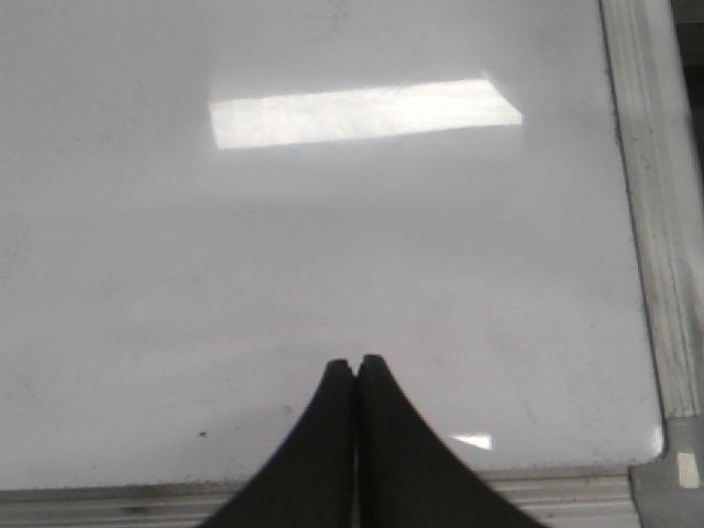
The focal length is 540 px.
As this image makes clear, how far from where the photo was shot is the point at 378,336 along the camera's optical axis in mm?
158

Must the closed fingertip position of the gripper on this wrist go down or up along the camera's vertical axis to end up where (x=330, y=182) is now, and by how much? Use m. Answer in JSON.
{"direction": "up", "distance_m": 0.054}

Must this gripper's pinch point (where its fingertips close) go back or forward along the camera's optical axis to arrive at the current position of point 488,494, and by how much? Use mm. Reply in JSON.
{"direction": "back", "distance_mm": 50}

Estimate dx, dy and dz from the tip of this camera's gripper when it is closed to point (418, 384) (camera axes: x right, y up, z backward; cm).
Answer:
(1.7, -0.6, -3.9)

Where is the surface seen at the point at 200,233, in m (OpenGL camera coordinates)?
(-0.047, 0.006, -0.162)

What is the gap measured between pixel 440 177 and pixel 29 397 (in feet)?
0.446

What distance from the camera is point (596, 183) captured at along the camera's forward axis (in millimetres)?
166

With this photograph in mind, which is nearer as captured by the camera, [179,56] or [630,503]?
[630,503]

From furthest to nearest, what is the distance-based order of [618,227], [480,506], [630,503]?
[618,227] → [630,503] → [480,506]

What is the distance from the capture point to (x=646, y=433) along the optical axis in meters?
0.151

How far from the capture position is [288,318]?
0.520 feet

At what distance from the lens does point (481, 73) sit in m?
0.173

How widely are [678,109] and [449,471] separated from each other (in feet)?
0.481

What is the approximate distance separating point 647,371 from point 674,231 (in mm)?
43

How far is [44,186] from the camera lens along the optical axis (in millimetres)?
165

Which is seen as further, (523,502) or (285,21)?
(285,21)

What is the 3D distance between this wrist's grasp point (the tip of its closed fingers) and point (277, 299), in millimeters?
52

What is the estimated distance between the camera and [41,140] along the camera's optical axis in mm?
167

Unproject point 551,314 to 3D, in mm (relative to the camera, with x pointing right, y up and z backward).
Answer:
(57, -18, -159)

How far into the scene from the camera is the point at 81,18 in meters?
0.175

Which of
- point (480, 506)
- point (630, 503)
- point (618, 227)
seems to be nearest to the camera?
point (480, 506)

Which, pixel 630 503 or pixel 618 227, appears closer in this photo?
pixel 630 503

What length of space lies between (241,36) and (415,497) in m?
0.154

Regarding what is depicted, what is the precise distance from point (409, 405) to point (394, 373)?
0.064 meters

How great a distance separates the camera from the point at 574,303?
0.159 meters

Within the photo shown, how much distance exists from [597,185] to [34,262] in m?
0.170

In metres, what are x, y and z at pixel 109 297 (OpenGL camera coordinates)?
(-0.072, -0.013, -0.159)
